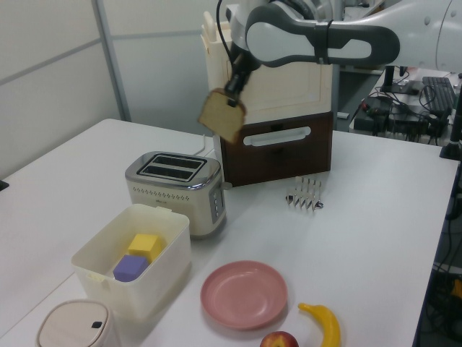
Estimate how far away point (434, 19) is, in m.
0.62
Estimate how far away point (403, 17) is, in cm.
63.3
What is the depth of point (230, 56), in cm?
92.4
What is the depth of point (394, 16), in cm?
63.7
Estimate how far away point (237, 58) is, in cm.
91.0
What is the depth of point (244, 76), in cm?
95.7
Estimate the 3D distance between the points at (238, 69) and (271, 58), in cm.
19.3
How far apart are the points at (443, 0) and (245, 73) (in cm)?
43.2
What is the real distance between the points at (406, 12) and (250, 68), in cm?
35.7
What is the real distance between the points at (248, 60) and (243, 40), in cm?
5.1
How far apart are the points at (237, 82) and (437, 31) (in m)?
0.44
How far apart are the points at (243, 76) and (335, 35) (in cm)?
31.9
